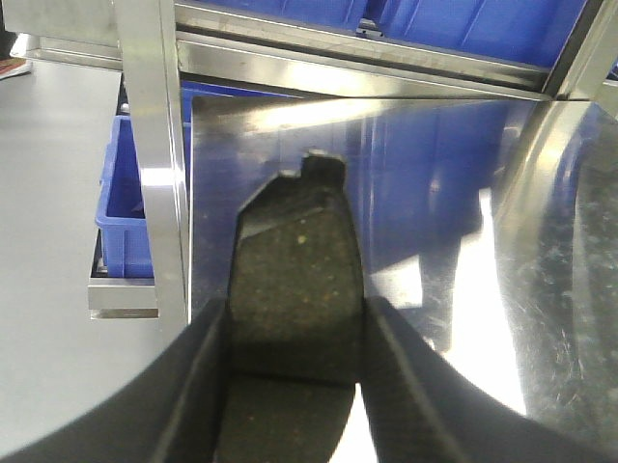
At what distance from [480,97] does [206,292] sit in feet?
1.759

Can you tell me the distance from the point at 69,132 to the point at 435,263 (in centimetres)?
201.3

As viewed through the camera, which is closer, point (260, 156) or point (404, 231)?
point (404, 231)

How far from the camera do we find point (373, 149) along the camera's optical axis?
0.577 metres

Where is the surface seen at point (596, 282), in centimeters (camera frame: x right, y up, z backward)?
(27.7, -6.6, -44.4)

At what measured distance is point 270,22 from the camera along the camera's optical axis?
61.9cm

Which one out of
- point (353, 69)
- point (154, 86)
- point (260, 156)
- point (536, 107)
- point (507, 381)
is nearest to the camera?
point (507, 381)

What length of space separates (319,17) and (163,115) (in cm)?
28.5

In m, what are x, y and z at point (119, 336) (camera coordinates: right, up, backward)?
(-0.493, -0.347, -1.326)

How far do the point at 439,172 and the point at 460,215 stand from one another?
0.256 feet

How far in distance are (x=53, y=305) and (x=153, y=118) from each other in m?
1.001

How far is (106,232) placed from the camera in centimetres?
86.8

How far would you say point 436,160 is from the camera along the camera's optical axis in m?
0.574

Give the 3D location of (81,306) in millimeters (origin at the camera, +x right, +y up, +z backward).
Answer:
(-620, -274, -1378)

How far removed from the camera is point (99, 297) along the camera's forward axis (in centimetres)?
94.1

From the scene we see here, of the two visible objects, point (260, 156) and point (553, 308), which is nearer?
point (553, 308)

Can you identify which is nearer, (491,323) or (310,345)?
(310,345)

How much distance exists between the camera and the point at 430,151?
58.7 centimetres

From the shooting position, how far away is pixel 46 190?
175.9 centimetres

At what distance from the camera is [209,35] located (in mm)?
621

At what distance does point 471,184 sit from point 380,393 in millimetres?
489

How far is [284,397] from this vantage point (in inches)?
4.45

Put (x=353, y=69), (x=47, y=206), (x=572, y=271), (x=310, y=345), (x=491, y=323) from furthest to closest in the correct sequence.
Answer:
(x=47, y=206)
(x=353, y=69)
(x=572, y=271)
(x=491, y=323)
(x=310, y=345)
